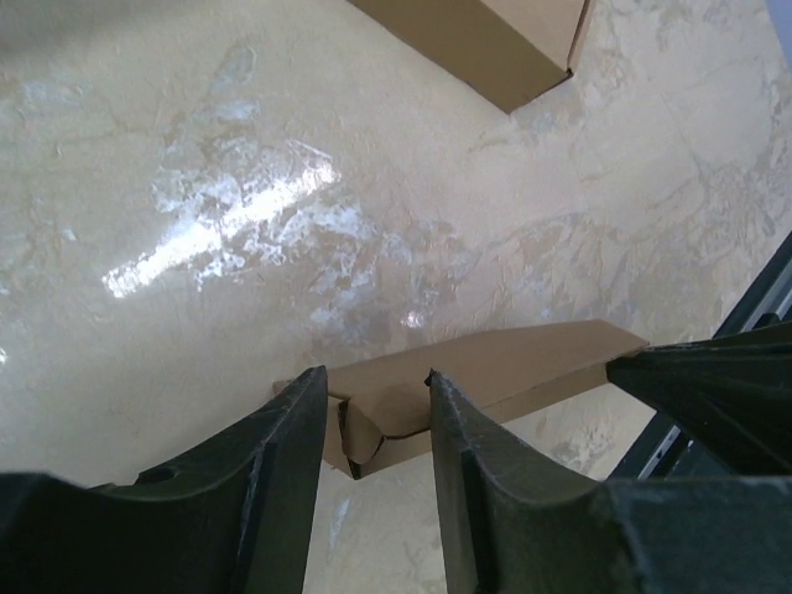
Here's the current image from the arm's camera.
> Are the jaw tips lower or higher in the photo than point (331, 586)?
higher
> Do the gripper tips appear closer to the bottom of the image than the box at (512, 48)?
yes
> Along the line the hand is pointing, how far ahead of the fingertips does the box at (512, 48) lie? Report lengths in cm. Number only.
19.3
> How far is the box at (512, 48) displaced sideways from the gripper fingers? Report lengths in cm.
right 6.8
